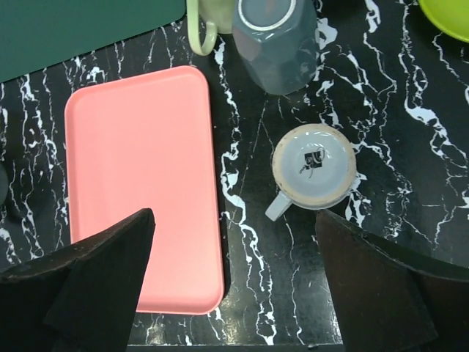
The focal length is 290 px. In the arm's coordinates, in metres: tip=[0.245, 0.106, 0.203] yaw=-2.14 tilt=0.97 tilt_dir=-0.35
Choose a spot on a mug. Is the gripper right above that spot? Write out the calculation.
Mug: at (313, 161)
Where the gripper would land: (283, 206)
Error right in the image ≈ 0.032 m
Error up in the image ≈ 0.048 m
Image right, in the arm's axes = (cos(yaw), sin(yaw)) = (cos(-2.14), sin(-2.14)) = (-0.539, -0.842)
Image up, in the arm's axes = (-sin(yaw), cos(yaw)) = (0.842, -0.539)
Move = error right · image right + error up · image up = 0.032 · (-0.539, -0.842) + 0.048 · (0.842, -0.539) = (0.023, -0.053) m
Goal = tip + move = (0.245, 0.106) + (0.023, -0.053) = (0.268, 0.053) m
Length of the move = √(0.023² + (-0.053)²) = 0.058 m
Lined up (within 0.02 m)? 0.058 ≥ 0.02, so no
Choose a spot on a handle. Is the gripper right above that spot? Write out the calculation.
Handle: at (282, 202)
Where the gripper would land: (283, 206)
Error right in the image ≈ 0.000 m
Error up in the image ≈ 0.004 m
Image right, in the arm's axes = (cos(yaw), sin(yaw)) = (cos(-2.14), sin(-2.14)) = (-0.539, -0.842)
Image up, in the arm's axes = (-sin(yaw), cos(yaw)) = (0.842, -0.539)
Move = error right · image right + error up · image up = 0.000 · (-0.539, -0.842) + 0.004 · (0.842, -0.539) = (0.003, -0.002) m
Goal = tip + move = (0.245, 0.106) + (0.003, -0.002) = (0.248, 0.104) m
Length of the move = √(0.003² + (-0.002)²) = 0.004 m
Lined up (within 0.02 m)? 0.004 < 0.02, so yes
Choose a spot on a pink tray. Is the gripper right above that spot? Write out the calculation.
Pink tray: at (139, 131)
Where the gripper would land: (283, 206)
Error right in the image ≈ -0.192 m
Error up in the image ≈ 0.099 m
Image right, in the arm's axes = (cos(yaw), sin(yaw)) = (cos(-2.14), sin(-2.14)) = (-0.539, -0.842)
Image up, in the arm's axes = (-sin(yaw), cos(yaw)) = (0.842, -0.539)
Move = error right · image right + error up · image up = -0.192 · (-0.539, -0.842) + 0.099 · (0.842, -0.539) = (0.187, 0.108) m
Goal = tip + move = (0.245, 0.106) + (0.187, 0.108) = (0.432, 0.214) m
Length of the move = √(0.187² + 0.108²) = 0.216 m
Lined up (within 0.02 m)? 0.216 ≥ 0.02, so no
